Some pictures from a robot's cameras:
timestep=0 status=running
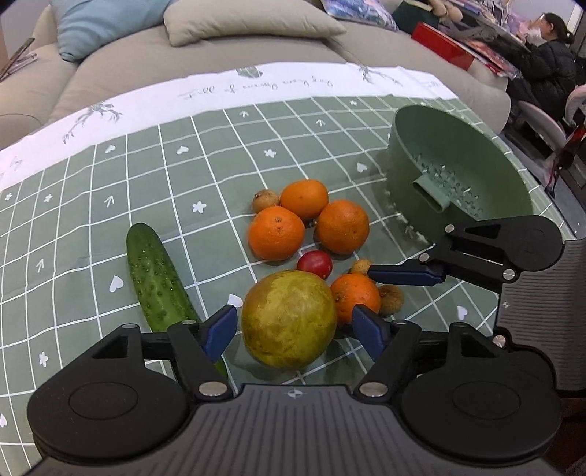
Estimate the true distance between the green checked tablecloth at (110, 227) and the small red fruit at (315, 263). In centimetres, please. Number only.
20.1
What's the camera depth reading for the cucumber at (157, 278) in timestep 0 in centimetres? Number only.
17.4
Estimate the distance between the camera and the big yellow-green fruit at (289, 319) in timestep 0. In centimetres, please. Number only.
15.1
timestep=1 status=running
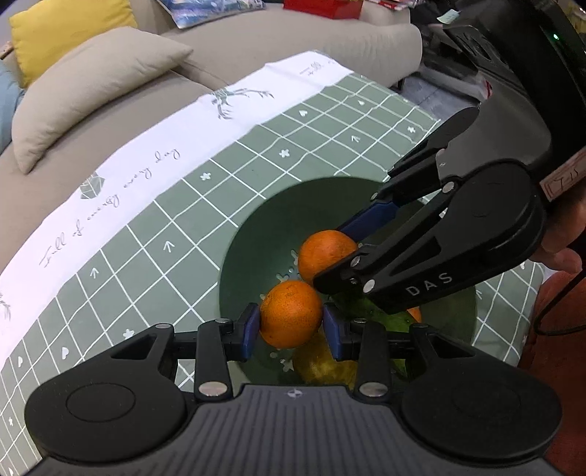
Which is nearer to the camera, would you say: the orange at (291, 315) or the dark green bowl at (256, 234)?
orange
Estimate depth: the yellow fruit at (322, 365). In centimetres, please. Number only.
17.3
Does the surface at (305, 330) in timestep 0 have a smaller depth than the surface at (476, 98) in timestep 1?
yes
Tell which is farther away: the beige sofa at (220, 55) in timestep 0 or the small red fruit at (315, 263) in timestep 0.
beige sofa
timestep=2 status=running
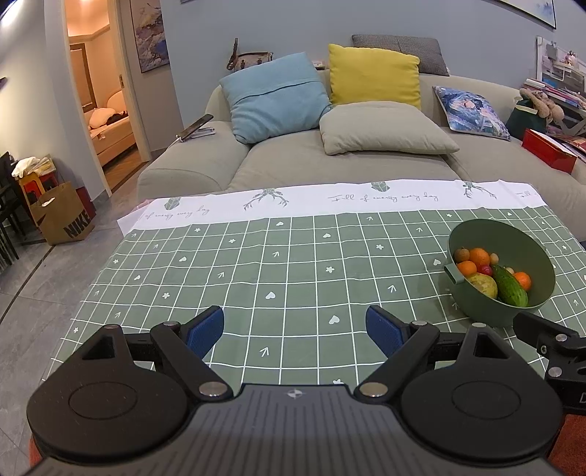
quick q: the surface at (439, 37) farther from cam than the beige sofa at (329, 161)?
yes
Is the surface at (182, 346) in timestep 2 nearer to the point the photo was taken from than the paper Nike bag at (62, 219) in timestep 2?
yes
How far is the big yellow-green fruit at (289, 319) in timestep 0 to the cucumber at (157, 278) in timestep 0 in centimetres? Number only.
9.8
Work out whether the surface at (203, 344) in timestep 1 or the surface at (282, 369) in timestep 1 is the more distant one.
surface at (282, 369) in timestep 1
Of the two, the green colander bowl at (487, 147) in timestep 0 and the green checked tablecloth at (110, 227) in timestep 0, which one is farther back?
green colander bowl
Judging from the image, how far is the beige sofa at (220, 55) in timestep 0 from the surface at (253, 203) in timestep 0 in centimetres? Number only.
43.3
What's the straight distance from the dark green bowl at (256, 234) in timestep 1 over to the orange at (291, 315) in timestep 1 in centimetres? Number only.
9.2
